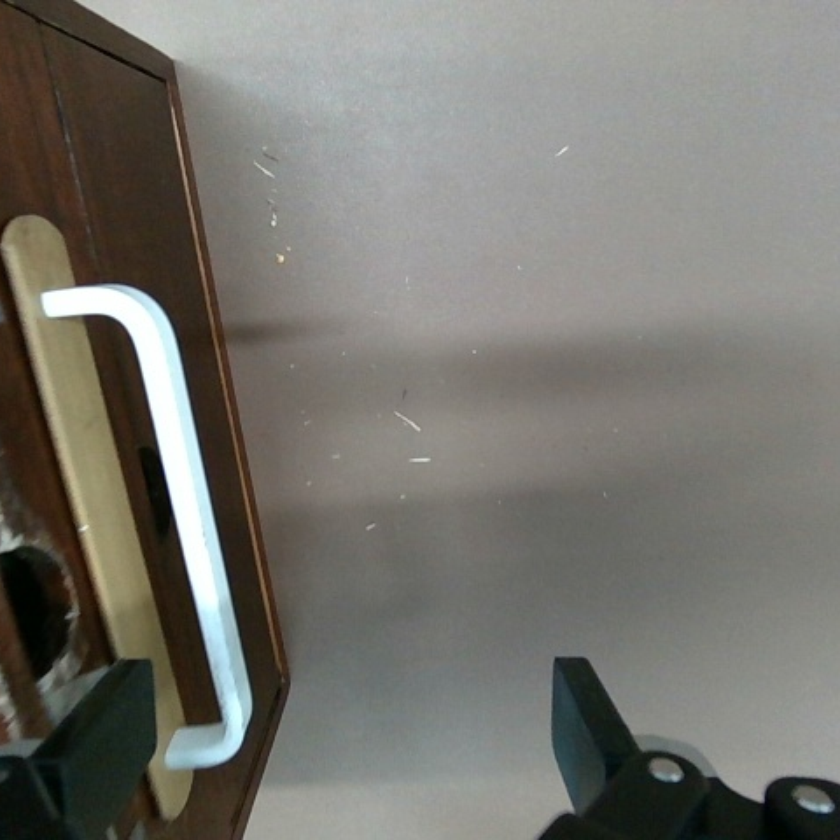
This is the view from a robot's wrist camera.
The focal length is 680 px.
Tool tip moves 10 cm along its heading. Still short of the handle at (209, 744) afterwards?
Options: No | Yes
No
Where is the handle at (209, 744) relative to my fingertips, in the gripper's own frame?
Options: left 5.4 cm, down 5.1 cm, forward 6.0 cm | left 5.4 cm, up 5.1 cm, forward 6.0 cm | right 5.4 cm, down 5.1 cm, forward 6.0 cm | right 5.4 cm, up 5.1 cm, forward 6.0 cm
left 5.4 cm, down 5.1 cm, forward 6.0 cm
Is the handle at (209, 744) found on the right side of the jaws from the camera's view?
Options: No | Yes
No
